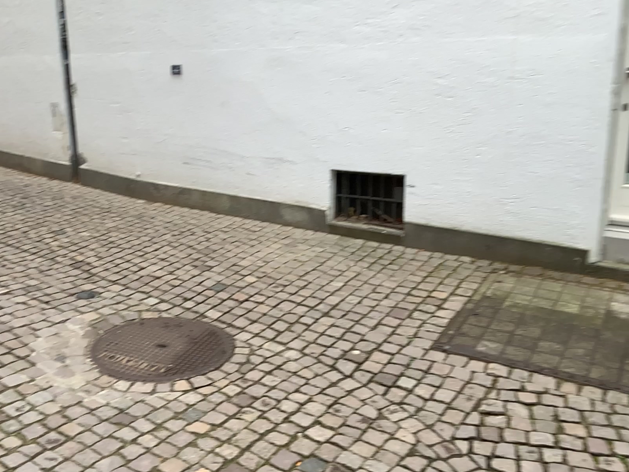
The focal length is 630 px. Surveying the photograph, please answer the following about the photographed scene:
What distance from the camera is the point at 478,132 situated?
418cm

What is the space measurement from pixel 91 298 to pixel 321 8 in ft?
8.52

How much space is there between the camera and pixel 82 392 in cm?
273

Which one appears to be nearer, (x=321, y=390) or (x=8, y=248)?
(x=321, y=390)

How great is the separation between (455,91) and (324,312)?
1.74 metres

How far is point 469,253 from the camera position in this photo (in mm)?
4382

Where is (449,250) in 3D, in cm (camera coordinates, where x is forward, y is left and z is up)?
(447, -94, -10)

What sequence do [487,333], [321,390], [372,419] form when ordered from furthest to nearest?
[487,333] > [321,390] > [372,419]

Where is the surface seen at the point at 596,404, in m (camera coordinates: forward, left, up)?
(2.75, -1.20, -0.72)

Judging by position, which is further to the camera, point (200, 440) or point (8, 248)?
point (8, 248)

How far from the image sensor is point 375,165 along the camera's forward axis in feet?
15.1

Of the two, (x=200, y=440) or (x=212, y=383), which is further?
(x=212, y=383)

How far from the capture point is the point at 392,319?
3571mm

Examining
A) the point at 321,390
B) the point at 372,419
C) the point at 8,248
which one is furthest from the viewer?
the point at 8,248

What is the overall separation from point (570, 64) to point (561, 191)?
77cm

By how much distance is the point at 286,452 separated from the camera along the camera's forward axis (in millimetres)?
2398

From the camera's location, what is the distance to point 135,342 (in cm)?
326

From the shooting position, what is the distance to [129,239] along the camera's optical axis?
481 centimetres

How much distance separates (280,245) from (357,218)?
0.68 metres

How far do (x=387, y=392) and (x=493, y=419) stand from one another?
0.46 meters

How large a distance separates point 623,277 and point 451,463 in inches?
86.4

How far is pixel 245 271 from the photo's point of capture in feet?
13.9

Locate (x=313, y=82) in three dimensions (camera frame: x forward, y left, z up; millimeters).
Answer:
(4722, 11, 1157)
